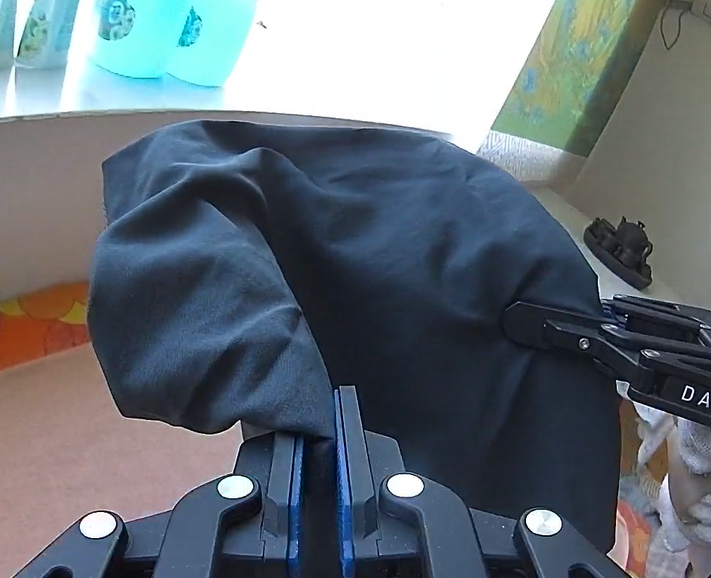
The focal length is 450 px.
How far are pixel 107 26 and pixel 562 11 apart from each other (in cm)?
80.5

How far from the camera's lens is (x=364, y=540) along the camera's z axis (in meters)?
0.072

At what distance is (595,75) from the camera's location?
3.746 ft

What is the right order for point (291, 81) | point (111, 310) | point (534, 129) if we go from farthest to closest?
point (534, 129), point (291, 81), point (111, 310)

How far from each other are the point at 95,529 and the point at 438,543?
0.198 feet

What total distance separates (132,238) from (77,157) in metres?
0.269

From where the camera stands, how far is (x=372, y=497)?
3.15 inches

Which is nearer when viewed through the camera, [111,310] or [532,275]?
[111,310]

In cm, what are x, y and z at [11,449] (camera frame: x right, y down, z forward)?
(-25.1, 12.1, 24.8)

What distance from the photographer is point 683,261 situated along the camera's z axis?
1619 millimetres

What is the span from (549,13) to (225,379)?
34.42 inches

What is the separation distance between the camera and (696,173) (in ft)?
4.930

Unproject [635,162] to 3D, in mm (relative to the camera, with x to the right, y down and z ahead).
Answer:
(1247, -547, 1662)

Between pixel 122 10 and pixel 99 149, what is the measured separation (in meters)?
0.168

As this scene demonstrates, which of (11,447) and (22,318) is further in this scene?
(22,318)

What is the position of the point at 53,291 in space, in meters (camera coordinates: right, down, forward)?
(-0.290, 0.003, 0.367)

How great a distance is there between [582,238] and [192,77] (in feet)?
3.316

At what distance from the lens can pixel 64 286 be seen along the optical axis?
0.375 meters

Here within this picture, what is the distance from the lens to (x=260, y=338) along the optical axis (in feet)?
0.375

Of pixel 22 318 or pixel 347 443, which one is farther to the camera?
pixel 22 318

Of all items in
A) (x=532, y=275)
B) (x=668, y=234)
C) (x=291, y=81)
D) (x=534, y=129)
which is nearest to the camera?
(x=532, y=275)

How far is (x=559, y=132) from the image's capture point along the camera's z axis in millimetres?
1169

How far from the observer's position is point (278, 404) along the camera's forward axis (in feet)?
0.342
